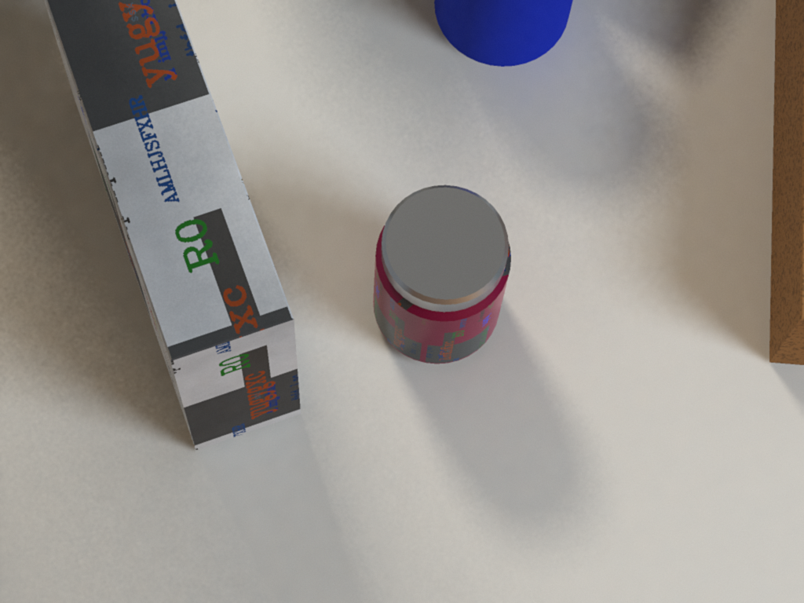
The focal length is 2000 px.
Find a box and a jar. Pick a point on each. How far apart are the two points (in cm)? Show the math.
Box: pixel (182, 213), depth ~ 88.8 cm
Jar: pixel (440, 274), depth ~ 95.0 cm
Difference across the image ~ 11.9 cm
Depth difference = 95.0 - 88.8 = 6.2 cm
Distance = sqrt(difference across the image**2 + depth difference**2) = sqrt(11.9**2 + 6.2**2) = 13.4 cm
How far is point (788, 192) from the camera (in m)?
1.028
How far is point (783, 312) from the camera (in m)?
1.015
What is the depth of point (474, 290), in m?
0.948
